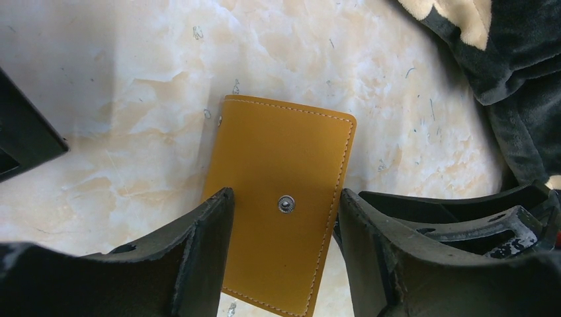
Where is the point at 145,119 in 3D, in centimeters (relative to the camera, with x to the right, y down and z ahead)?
(-7.5, -2.1, 15.4)

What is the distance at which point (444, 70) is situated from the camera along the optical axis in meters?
0.314

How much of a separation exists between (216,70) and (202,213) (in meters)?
0.100

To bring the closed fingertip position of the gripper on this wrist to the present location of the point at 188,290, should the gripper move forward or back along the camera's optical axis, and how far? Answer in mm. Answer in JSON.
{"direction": "back", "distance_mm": 66}

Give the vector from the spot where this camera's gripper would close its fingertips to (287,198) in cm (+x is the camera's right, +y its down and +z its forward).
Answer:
(0.1, 0.1, -0.3)

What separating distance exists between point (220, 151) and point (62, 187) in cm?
7.7

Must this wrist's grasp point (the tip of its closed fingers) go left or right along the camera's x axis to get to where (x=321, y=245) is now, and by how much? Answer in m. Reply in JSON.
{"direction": "right", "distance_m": 0.018}

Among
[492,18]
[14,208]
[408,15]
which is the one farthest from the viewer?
[408,15]

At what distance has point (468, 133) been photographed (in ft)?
1.162

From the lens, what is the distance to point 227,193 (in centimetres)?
13.9

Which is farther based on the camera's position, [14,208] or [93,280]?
[14,208]

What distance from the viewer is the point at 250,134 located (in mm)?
154

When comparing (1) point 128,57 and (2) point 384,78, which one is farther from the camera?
(2) point 384,78

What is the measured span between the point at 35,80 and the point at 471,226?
0.211m

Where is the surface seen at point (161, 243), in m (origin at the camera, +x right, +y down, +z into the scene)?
(-0.034, 0.024, 0.079)

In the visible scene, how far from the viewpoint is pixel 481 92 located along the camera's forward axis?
0.282 m

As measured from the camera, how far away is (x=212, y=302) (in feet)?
0.358

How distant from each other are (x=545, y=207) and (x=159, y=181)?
21.6 cm

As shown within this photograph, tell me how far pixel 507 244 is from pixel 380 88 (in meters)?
0.171

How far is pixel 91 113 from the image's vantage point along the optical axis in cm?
14.0

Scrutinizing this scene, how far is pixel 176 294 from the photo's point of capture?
0.075 meters

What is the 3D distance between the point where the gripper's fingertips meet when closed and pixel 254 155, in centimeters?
2.7

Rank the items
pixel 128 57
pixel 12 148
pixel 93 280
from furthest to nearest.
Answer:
pixel 128 57
pixel 12 148
pixel 93 280

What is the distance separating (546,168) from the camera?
34.2cm

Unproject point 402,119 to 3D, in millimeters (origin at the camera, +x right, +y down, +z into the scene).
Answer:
(115, -39, 278)

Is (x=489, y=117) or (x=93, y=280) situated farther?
(x=489, y=117)
